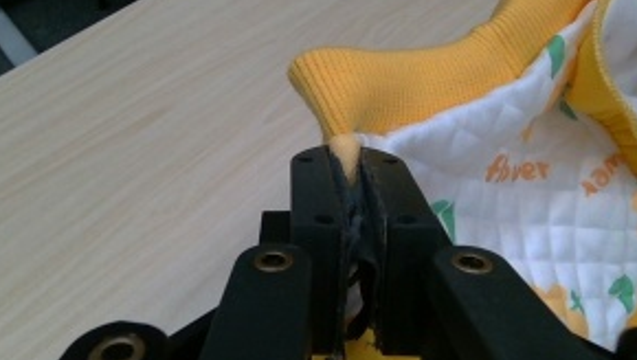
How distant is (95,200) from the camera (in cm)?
26.1

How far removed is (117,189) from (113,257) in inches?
1.67

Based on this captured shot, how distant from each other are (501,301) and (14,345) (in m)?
0.23

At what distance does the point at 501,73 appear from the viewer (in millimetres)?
119

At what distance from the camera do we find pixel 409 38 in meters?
0.33

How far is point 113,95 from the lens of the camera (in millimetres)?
306

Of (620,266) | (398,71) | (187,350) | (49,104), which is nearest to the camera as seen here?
(187,350)

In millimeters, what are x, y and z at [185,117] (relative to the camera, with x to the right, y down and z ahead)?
(-83, -39, 293)

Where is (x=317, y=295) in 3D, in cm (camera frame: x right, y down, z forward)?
(0.0, 1.9, 8.0)

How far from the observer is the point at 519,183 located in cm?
15.2

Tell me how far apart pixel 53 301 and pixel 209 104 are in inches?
5.58

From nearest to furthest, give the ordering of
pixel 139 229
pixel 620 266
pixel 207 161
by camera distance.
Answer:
pixel 620 266 < pixel 139 229 < pixel 207 161

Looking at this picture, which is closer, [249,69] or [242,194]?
[242,194]

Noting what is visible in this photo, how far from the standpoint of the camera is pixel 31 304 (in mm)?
229

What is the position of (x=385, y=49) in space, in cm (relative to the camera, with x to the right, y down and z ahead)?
(4.5, -8.9, 32.3)

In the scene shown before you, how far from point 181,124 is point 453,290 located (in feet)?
0.83

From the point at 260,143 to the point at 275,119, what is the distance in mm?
20

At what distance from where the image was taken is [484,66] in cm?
11.6

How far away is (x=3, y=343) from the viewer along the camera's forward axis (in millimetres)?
219

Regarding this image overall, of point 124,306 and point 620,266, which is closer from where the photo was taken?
point 620,266

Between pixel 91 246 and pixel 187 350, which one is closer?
pixel 187 350

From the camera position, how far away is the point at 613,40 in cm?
13.1
